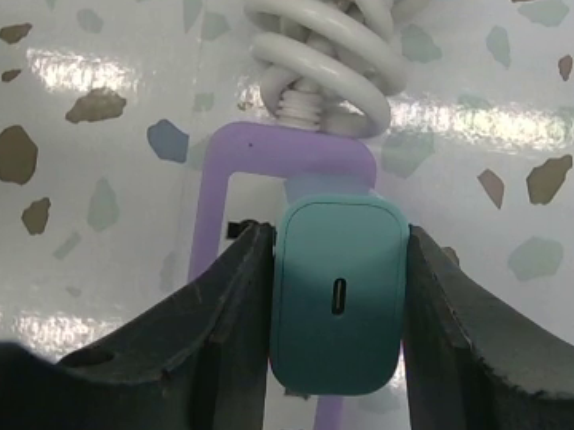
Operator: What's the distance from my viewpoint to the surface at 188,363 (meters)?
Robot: It's 0.075 meters away.
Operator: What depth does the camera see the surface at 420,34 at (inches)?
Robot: About 8.0 inches.
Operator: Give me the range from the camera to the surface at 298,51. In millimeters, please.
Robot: About 159 millimeters from the camera.
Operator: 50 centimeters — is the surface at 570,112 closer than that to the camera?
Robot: yes
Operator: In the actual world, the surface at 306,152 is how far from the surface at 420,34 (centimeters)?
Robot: About 6.8 centimeters apart.
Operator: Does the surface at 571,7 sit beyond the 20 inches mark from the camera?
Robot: no
